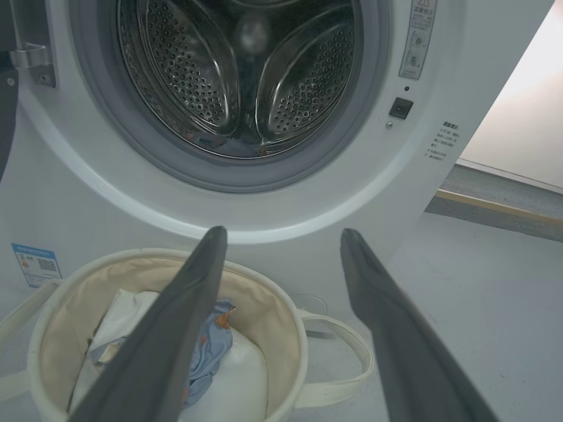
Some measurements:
Query: What's the front-to-back distance from point x=363, y=151 to point x=256, y=347, relative to the camera? Give it in cm.
Result: 8.9 centimeters.
Query: What's the camera's distance to point x=77, y=140? Give it in cm.
Result: 35.3 centimeters.
Query: Checking: how far is point x=228, y=303 from point x=264, y=231? Give it in cm.
Result: 12.2 centimeters.
